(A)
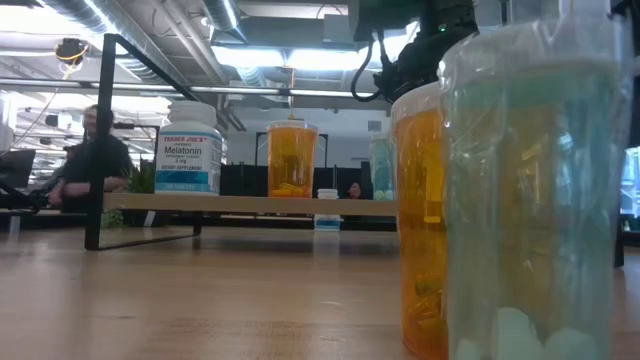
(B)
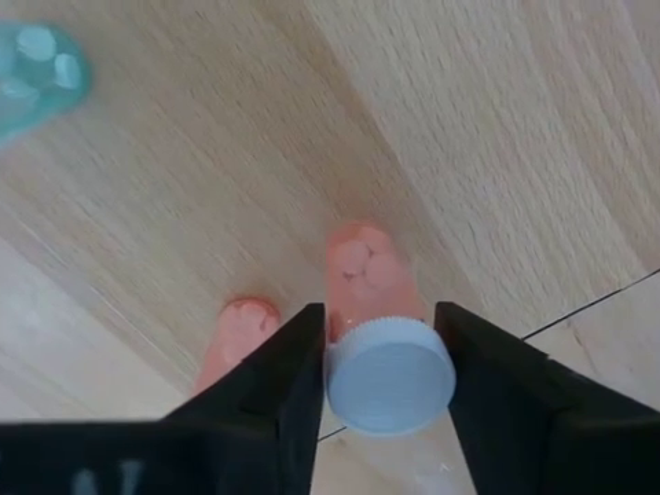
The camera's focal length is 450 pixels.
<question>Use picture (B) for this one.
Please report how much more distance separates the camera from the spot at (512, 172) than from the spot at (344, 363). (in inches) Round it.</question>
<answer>2 in</answer>
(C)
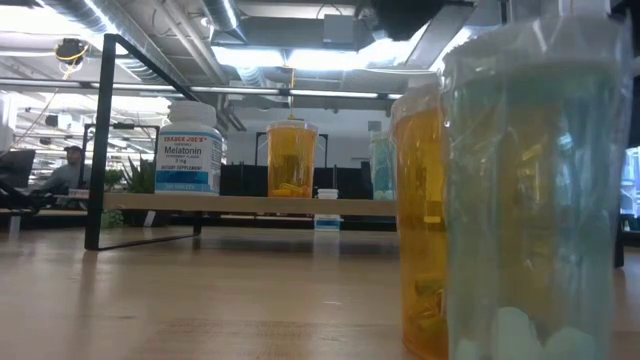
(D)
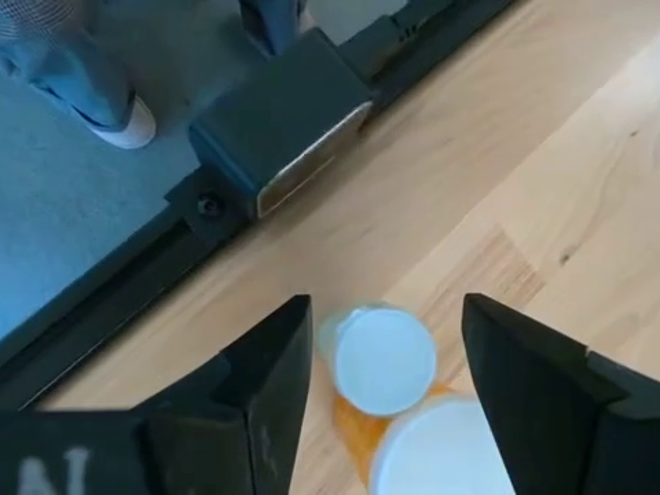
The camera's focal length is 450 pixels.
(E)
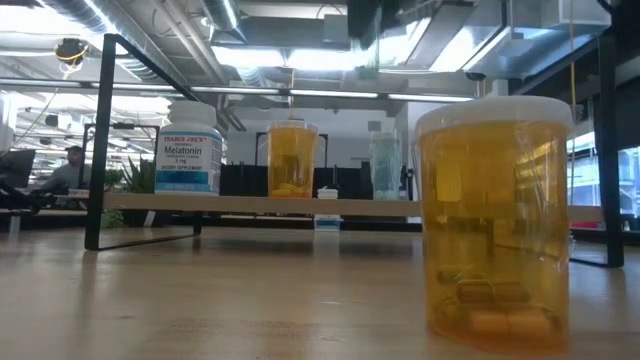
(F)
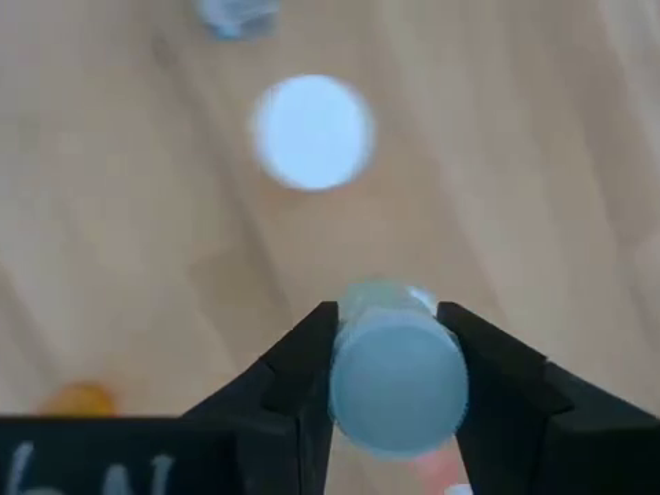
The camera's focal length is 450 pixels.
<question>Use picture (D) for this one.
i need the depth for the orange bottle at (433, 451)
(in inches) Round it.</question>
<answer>4 in</answer>
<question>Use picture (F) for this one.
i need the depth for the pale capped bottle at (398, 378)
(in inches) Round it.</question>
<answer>3 in</answer>
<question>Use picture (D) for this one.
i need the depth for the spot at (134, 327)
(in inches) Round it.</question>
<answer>6 in</answer>
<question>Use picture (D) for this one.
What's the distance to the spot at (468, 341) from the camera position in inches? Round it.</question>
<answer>4 in</answer>
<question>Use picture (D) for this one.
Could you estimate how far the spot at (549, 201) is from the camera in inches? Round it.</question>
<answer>8 in</answer>
